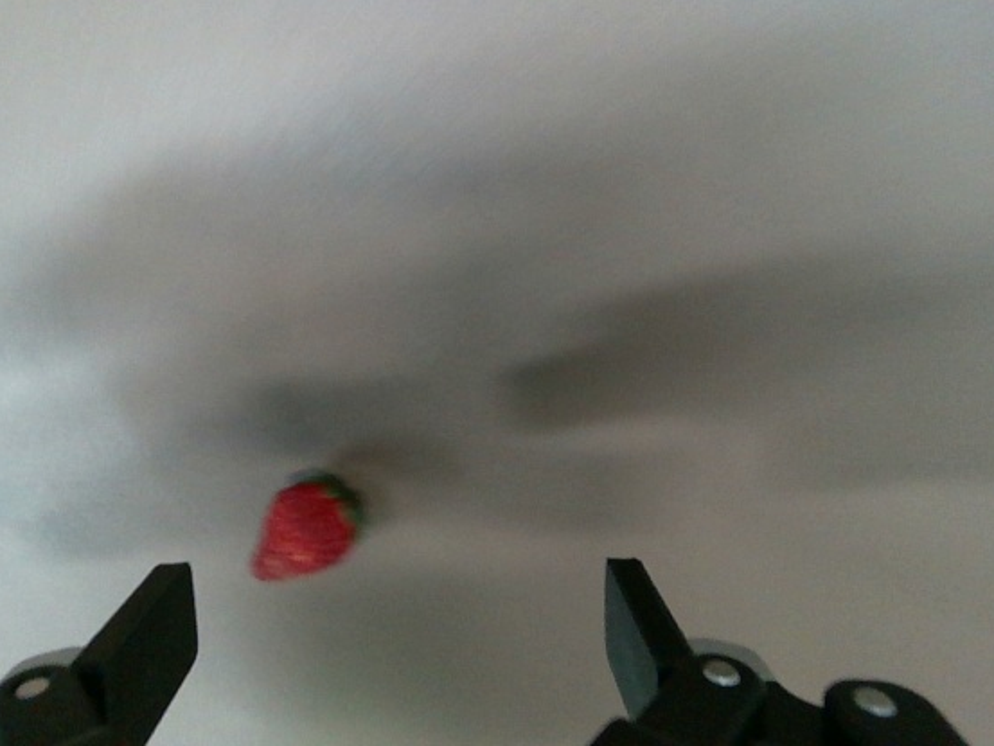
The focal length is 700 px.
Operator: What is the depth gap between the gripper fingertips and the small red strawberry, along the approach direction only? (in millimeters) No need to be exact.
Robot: around 67 mm
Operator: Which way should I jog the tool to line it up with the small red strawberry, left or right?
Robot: left
